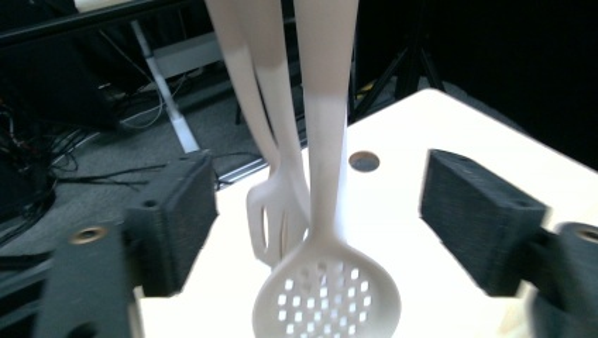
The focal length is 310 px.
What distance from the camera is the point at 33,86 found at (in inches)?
55.68

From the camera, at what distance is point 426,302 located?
339 mm

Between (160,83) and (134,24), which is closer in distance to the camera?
(134,24)

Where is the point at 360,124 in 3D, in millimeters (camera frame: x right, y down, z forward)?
(117, -81, 569)

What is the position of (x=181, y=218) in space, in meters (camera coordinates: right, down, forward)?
(-0.030, 0.013, 0.078)

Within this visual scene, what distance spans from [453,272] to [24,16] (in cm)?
146.2

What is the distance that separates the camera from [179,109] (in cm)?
176.5

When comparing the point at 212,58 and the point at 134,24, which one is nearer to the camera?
the point at 134,24

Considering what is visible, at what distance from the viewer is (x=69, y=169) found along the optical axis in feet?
4.811

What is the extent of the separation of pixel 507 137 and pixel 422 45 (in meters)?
1.044

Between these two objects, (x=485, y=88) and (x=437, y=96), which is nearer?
(x=437, y=96)

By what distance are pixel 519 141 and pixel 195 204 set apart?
1.916 ft

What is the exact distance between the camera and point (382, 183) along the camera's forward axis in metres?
0.467

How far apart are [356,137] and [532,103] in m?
1.087

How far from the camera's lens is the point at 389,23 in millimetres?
1416

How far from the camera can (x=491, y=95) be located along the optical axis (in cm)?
134.9

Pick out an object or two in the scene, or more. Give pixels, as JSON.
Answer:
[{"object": "spoon", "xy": [325, 296]}, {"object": "slotted spatula", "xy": [272, 217]}]

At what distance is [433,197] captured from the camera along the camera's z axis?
0.104m
